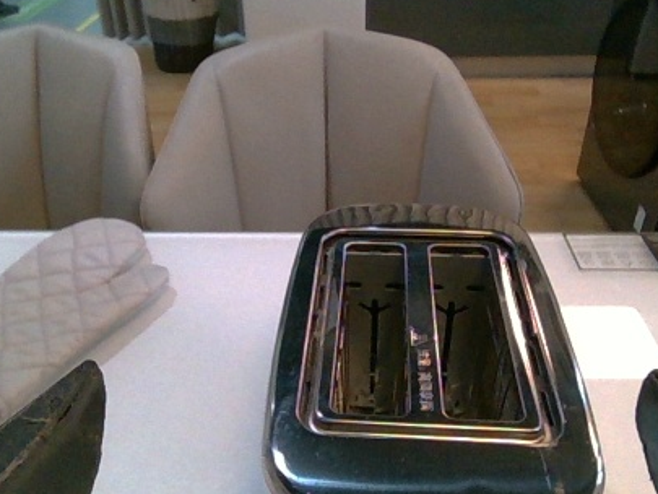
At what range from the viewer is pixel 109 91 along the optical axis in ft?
2.961

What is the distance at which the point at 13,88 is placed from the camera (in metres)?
0.949

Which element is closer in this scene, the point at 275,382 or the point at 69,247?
the point at 275,382

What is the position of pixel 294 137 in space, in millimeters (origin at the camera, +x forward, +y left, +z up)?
(906, 48, 154)

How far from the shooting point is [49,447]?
0.080m

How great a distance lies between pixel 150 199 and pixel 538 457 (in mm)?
650

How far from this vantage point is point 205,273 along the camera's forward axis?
71.3cm

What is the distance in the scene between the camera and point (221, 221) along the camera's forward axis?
0.884 m

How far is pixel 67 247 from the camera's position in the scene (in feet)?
2.288

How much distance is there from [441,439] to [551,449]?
0.047 meters

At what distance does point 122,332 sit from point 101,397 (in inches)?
22.06

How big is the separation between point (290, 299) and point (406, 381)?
8.5cm

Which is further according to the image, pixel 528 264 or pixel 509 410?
pixel 528 264

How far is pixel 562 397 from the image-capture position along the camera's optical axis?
0.308 m

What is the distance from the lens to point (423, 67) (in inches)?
34.97

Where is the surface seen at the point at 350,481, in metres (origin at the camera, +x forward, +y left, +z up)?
(0.269, -0.009, -0.098)

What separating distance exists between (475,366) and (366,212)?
0.130 m

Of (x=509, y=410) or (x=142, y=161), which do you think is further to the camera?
(x=142, y=161)

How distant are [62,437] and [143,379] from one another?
522mm

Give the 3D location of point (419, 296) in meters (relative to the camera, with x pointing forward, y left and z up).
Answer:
(0.375, -0.052, -0.029)

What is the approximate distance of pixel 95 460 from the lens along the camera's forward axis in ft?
0.315

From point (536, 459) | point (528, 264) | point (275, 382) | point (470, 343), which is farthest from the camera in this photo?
point (470, 343)

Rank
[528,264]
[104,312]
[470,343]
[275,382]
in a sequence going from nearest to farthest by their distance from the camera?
[275,382] < [528,264] < [470,343] < [104,312]
